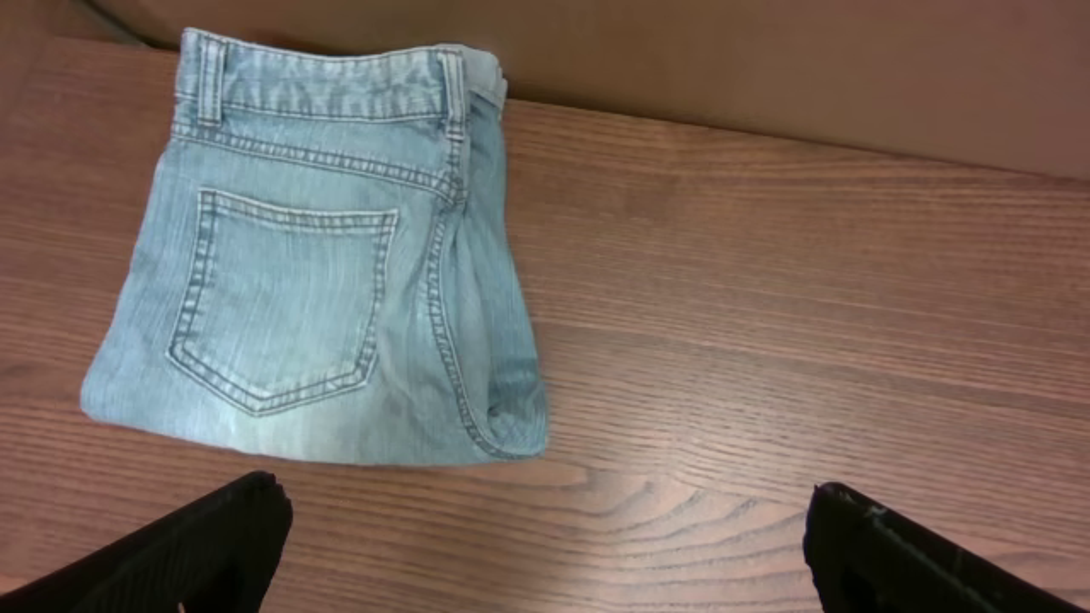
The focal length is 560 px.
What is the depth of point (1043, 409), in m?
0.346
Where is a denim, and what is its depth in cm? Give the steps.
Pixel: (319, 341)
Opposite edges: (311, 460), (337, 58)
Span in the image = sqrt((337 - 311)^2 + (460 - 58)^2) = 403 px
True span: about 24.4 cm
Distance = focal length * true span / span in the image = 560 * 24.4 / 403 = 33.9 cm
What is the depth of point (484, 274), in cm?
34.5
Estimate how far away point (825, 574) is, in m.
0.089
